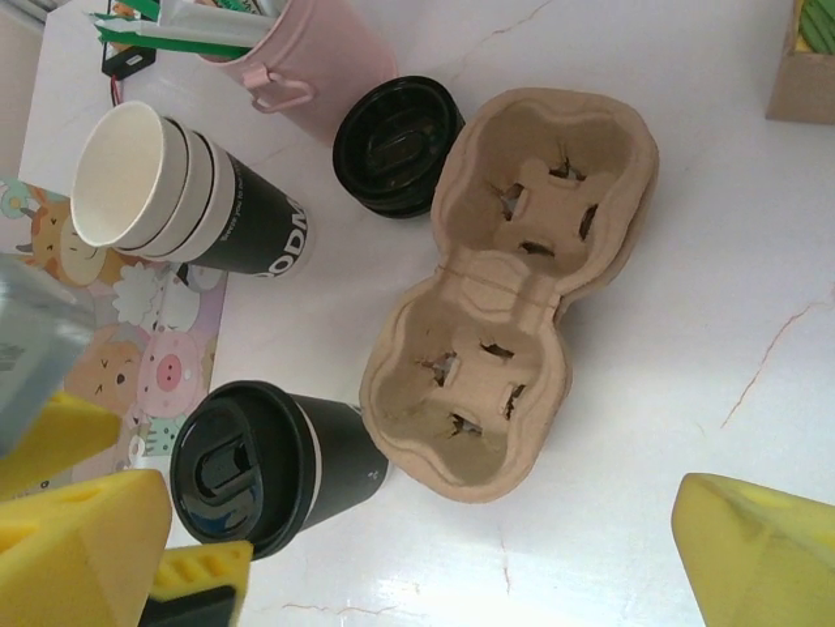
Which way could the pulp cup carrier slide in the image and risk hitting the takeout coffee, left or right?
left
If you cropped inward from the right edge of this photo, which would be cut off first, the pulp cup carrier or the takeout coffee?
the pulp cup carrier
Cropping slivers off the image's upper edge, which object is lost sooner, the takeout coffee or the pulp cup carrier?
the pulp cup carrier
